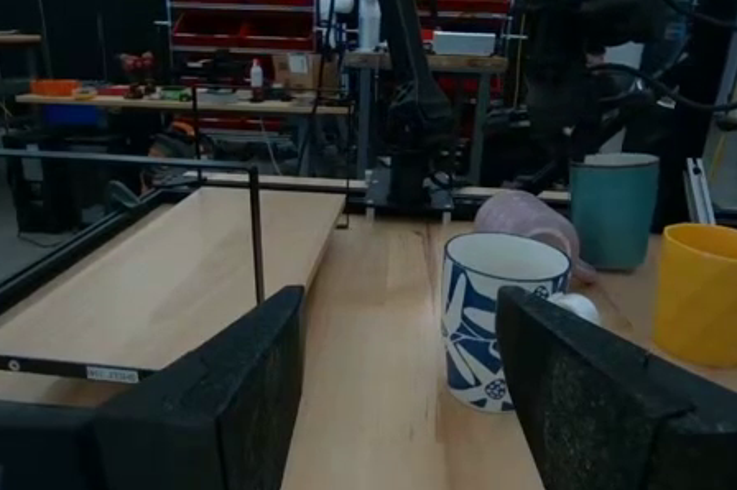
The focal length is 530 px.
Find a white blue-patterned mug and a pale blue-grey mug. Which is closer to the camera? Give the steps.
White blue-patterned mug: at (492, 260), depth: about 36.0 cm
Pale blue-grey mug: at (616, 176), depth: about 58.2 cm
Depths: 36.0 < 58.2
Closer: white blue-patterned mug
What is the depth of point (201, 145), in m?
3.203
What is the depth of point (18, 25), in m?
4.194
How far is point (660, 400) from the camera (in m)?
0.062
